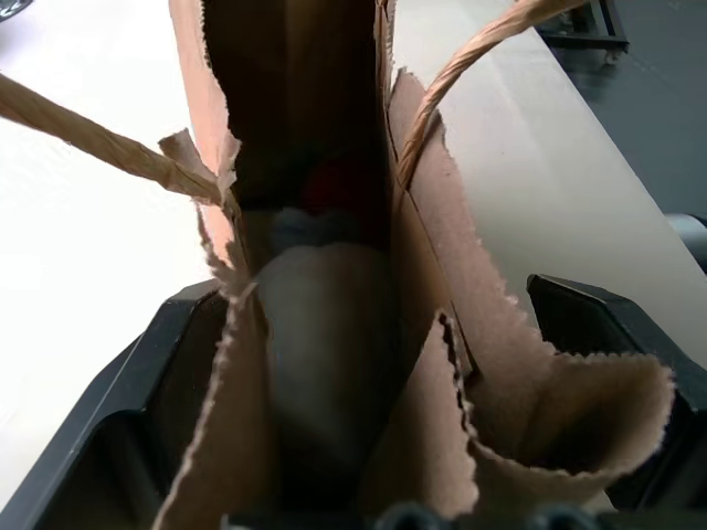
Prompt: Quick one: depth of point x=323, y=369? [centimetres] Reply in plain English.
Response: In this image, the depth of point x=323, y=369 is roughly 9.0 centimetres.

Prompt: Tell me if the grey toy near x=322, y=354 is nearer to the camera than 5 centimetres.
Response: No.

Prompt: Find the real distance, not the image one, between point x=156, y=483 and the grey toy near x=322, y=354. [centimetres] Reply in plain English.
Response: Point x=156, y=483 and the grey toy near x=322, y=354 sit about 3.9 centimetres from each other.

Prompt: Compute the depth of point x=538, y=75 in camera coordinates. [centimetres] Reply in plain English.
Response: Seen from the camera, point x=538, y=75 lies at a depth of 31.7 centimetres.

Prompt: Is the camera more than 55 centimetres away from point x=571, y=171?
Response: No.

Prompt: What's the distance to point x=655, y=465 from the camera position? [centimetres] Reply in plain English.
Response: Point x=655, y=465 has a depth from the camera of 6.1 centimetres.

